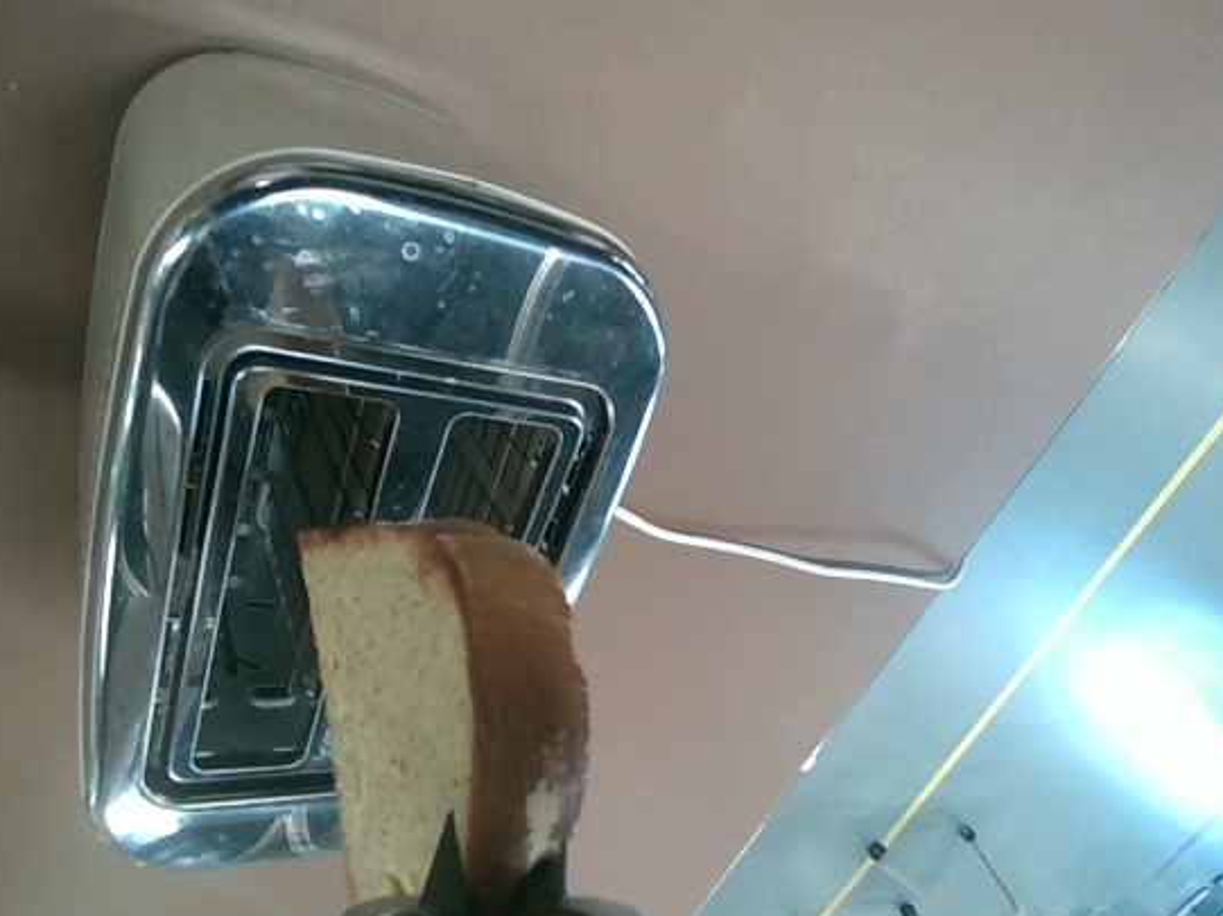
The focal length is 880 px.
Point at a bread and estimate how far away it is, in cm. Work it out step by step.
Position in the image: (439, 620)
Edges: (427, 523), (486, 912)
Size in the image = √((486 − 427)² + (912 − 523)²) = 393 px
Physical size ≈ 6.5 cm
Distance = focal length × physical size / size in the image = 880 × 6.5 / 393 = 14.6 cm
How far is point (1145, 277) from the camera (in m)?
0.629
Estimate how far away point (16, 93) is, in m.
0.313
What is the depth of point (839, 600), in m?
0.702
